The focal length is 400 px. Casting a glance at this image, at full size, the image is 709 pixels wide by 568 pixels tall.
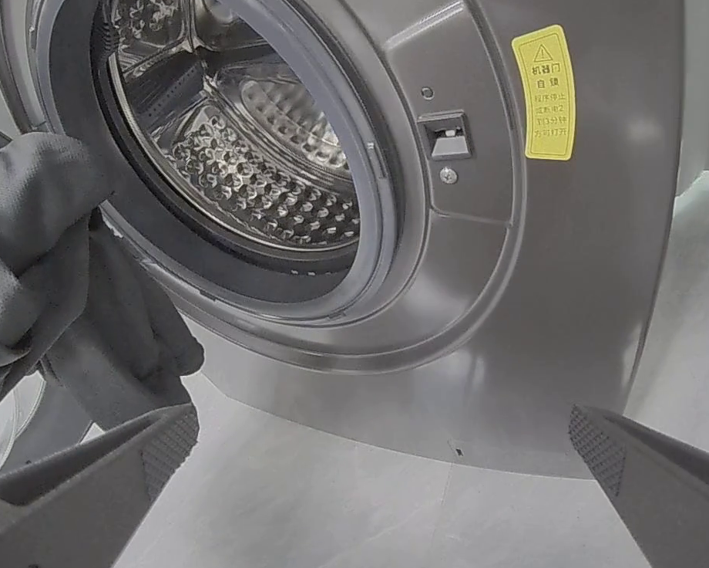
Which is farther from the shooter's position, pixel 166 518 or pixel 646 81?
pixel 166 518

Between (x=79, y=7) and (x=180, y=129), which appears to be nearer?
(x=79, y=7)

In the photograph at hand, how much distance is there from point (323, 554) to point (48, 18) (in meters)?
0.64

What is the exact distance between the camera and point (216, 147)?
54.0 cm

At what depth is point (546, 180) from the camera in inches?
6.27

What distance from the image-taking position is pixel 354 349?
359mm

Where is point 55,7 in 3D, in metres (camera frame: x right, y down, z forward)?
(-0.205, -0.172, 0.187)

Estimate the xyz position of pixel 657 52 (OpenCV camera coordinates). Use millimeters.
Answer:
(106, -76, 100)

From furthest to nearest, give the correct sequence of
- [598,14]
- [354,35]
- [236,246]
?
[236,246] → [354,35] → [598,14]

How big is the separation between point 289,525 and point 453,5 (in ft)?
2.06

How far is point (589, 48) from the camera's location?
0.11 metres

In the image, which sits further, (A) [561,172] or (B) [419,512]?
(B) [419,512]

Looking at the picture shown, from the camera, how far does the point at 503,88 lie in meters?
0.14

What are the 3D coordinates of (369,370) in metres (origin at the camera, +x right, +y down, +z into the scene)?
(0.014, 0.081, 0.375)

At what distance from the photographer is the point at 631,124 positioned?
12.4cm

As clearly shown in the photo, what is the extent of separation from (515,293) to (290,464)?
0.51 metres

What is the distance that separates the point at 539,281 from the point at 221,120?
0.53m

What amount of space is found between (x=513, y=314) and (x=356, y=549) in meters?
0.43

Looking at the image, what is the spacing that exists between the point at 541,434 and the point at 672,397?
0.861 ft

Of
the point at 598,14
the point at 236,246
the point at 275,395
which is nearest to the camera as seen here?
the point at 598,14

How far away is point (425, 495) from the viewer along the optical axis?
0.51m

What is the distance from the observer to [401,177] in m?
0.20

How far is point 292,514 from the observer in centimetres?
55.2
